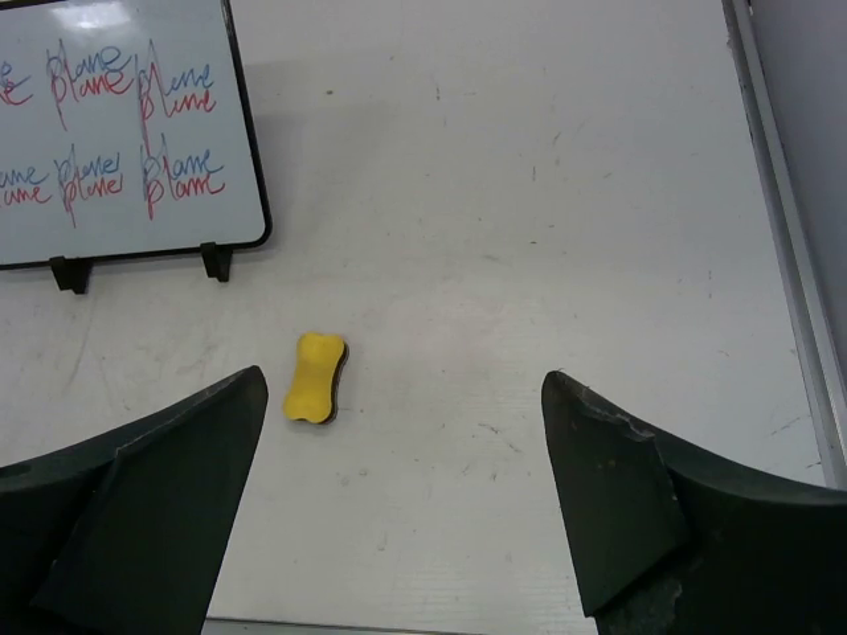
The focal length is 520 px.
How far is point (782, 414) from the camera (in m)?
0.371
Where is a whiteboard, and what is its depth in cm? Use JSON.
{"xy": [130, 155], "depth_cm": 43.6}
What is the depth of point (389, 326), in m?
0.436
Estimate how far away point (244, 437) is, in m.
0.136
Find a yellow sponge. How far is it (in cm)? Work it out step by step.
Location: (322, 353)
Edge pixels: (307, 419), (323, 335)
Span in pixels = √((323 - 307)² + (419 - 335)²) = 86 px
Real span ≈ 6.9 cm
Depth = focal length × real span / span in pixels = 520 × 6.9 / 86 = 41.7 cm
